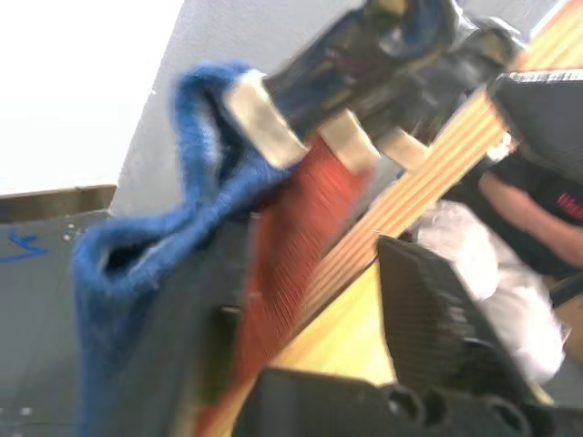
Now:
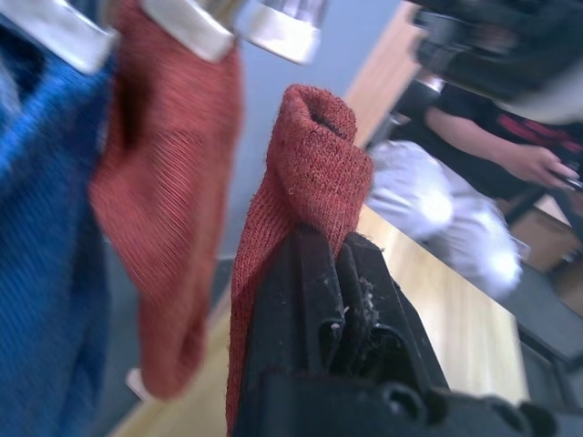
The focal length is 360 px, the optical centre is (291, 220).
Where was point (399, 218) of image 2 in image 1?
hidden
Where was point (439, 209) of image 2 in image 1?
[484, 278]
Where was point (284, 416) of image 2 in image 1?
on the gripper
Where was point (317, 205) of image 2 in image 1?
moved
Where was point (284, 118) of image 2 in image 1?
moved
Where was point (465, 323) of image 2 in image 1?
hidden
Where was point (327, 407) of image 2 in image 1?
on the gripper
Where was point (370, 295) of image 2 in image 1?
on the gripper
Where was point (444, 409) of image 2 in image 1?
on the gripper
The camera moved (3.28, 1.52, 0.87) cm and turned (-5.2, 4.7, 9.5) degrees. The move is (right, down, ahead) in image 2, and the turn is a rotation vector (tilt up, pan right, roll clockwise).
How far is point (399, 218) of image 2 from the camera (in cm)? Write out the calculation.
Same point in image 1: hidden, so can't triangulate
Estimated depth ≈ 90.4 cm
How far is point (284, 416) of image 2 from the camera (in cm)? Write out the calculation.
Same point in image 1: it moves with the camera, so can't triangulate
Estimated depth ≈ 4.7 cm
